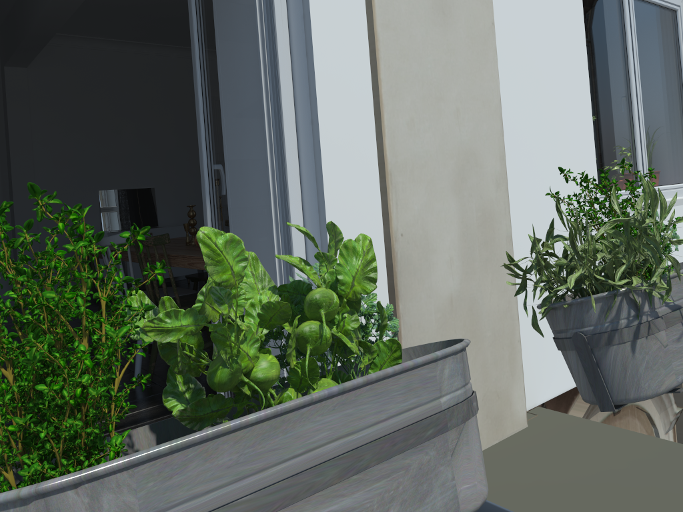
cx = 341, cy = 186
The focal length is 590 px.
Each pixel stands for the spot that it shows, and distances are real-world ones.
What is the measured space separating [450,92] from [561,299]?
1278 mm

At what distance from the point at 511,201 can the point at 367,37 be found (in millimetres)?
954

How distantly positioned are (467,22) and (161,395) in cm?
232

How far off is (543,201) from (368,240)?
2.17 meters

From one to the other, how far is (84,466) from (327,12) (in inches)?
65.7

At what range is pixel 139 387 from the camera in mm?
3163

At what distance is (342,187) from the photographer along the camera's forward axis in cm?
188

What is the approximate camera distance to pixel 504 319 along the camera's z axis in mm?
2214

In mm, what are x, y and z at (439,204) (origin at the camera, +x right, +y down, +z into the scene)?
(337, 63, 2026)

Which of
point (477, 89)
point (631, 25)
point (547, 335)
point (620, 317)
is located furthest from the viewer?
point (631, 25)

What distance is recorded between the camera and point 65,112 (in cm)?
700

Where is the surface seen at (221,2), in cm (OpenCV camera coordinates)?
(-298, -454, 1453)

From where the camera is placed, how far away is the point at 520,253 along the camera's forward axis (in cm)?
246

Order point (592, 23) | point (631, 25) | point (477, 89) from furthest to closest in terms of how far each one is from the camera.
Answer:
1. point (631, 25)
2. point (592, 23)
3. point (477, 89)

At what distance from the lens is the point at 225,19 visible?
1466 cm

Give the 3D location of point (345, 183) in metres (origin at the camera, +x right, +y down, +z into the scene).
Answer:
(0.01, -0.01, 1.89)

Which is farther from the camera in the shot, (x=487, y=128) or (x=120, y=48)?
(x=120, y=48)

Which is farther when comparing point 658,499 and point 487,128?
point 487,128

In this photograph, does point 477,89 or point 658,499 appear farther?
point 477,89

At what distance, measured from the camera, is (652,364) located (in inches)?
32.3

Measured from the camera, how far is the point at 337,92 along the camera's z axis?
189 centimetres

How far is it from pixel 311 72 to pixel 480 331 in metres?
1.10

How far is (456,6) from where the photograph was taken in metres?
2.15
